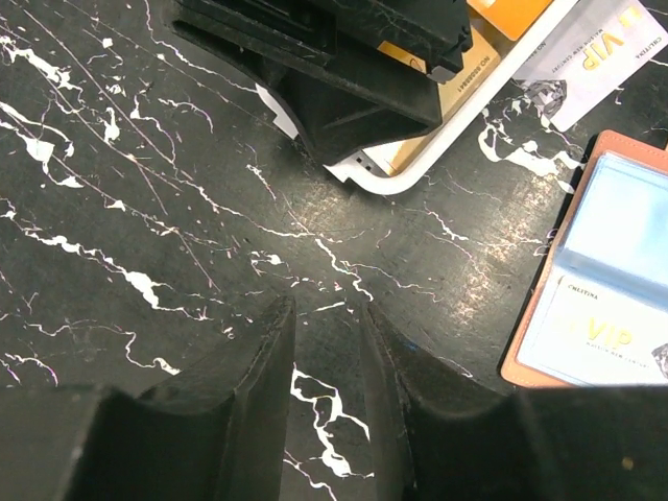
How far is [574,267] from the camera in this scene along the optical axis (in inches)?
10.27

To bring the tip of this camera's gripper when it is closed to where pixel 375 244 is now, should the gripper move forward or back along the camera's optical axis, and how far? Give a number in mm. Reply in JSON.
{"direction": "forward", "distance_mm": 127}

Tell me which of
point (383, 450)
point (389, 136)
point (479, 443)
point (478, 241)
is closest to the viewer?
point (479, 443)

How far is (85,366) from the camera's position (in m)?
0.283

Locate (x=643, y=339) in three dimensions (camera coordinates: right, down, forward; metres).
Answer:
(0.179, 0.052, 0.259)

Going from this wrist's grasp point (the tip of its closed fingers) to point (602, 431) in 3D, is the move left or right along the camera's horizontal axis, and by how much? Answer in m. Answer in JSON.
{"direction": "right", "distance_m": 0.022}

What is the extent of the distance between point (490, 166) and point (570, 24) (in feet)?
0.321

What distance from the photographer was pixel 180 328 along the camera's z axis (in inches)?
11.05

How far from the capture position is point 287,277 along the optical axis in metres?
0.278

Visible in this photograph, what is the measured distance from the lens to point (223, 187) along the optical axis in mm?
280

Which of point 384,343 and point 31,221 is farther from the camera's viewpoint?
point 31,221

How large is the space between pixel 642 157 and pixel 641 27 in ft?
0.259

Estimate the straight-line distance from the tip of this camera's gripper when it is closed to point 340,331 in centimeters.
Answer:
13.1

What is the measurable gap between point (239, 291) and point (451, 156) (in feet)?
0.504

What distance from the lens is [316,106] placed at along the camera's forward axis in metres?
0.183

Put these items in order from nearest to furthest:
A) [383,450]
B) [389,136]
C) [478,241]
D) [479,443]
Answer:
[479,443] < [383,450] < [389,136] < [478,241]

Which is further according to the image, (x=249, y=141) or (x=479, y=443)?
(x=249, y=141)

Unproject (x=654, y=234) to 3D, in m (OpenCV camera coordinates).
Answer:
(0.182, -0.009, 0.255)

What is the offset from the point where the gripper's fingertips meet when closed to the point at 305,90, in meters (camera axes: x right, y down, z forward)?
(-0.008, -0.081, 0.025)

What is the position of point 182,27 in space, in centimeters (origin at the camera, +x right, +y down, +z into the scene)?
(-4.3, -6.3, 12.6)

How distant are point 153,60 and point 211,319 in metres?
0.167

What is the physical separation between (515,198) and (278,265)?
149mm

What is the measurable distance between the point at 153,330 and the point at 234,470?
0.242 meters

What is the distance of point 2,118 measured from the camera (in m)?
0.285

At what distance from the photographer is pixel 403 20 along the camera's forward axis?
0.133 meters

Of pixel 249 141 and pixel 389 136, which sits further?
pixel 249 141

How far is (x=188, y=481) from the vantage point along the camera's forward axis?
53 millimetres
